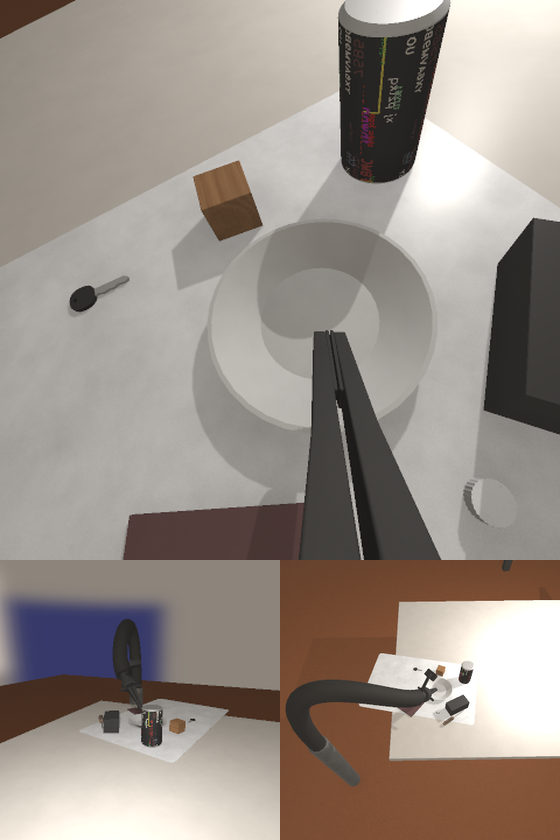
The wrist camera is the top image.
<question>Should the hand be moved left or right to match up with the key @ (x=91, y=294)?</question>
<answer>The answer is left.</answer>
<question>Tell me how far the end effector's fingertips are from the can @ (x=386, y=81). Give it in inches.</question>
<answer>I'd put it at 6.5 in.</answer>
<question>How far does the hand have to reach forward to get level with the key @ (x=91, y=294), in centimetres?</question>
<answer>Around 9.7 cm forward.</answer>
